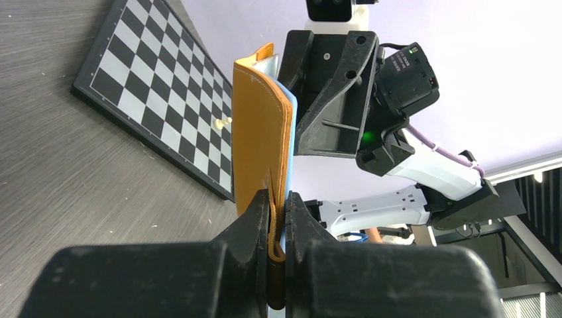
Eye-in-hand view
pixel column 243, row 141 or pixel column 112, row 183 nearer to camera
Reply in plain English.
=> That would be pixel column 243, row 141.
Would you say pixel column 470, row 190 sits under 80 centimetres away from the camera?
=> Yes
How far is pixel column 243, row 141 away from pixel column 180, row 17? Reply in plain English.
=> approx 58.8 centimetres
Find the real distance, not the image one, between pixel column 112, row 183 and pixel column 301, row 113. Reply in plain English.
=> Around 23.2 centimetres, point to point.
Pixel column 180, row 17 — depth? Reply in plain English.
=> That's 61.3 centimetres.
